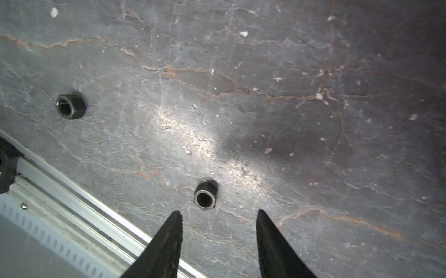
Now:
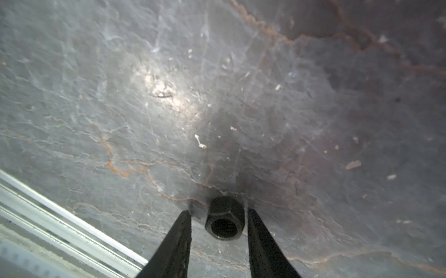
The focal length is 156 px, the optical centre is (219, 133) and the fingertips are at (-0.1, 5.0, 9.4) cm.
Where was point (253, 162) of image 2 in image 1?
[215, 157]
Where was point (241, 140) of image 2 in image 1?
[207, 145]
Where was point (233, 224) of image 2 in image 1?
[208, 195]
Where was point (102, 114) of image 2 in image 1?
[136, 142]
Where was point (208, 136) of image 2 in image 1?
[189, 146]
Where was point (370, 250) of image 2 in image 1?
[305, 210]
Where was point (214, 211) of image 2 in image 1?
[198, 190]
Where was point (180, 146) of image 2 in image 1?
[176, 154]
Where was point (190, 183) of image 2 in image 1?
[185, 177]
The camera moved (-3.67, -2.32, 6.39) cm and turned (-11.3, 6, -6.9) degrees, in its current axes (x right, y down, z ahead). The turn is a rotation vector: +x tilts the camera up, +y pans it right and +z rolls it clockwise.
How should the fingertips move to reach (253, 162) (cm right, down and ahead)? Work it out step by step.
In image 1: (215, 157)
Lens distortion: small
Without the rotation = (215, 157) rotated by (11.3, -6, 6.9) degrees = (198, 125)
Parallax in x = 198 − 253 = -55 px
Pixels from centre = 198 − 219 = -21 px
Depth = (focal length × move right − pixels from centre × move ahead) / parallax = (156 × (-3.67) − (-21) × 6.39) / (-55) = (-572.52 − (-134.19)) / (-55) = -438.33 / (-55) = 8.0 cm
Right of the camera = (x − centre x) × depth / focal length = (253 − 219) × 8.0 / 156 = 1.7 cm
Down from the camera = (y − centre y) × depth / focal length = (162 − 133) × 8.0 / 156 = 1.5 cm
Offset = (right, down, depth) − fingertips = (1.7, 1.5, 8.0) − (-0.1, 5.0, 9.4) = (1.8, -3.5, -1.4) cm
Between the fingers? no
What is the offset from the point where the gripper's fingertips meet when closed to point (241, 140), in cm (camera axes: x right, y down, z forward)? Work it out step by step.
In image 1: (207, 145)
Lens distortion: small
Without the rotation = (207, 145) rotated by (11.3, -6, 6.9) degrees = (191, 112)
Parallax in x = 191 − 241 = -50 px
Pixels from centre = 191 − 219 = -28 px
Depth = (focal length × move right − pixels from centre × move ahead) / parallax = (156 × (-3.67) − (-28) × 6.39) / (-50) = (-572.52 − (-178.92)) / (-50) = -393.6 / (-50) = 7.9 cm
Right of the camera = (x − centre x) × depth / focal length = (241 − 219) × 7.9 / 156 = 1.1 cm
Down from the camera = (y − centre y) × depth / focal length = (140 − 133) × 7.9 / 156 = 0.4 cm
Offset = (right, down, depth) − fingertips = (1.1, 0.4, 7.9) − (-0.1, 5.0, 9.4) = (1.2, -4.6, -1.5) cm
Between the fingers? no
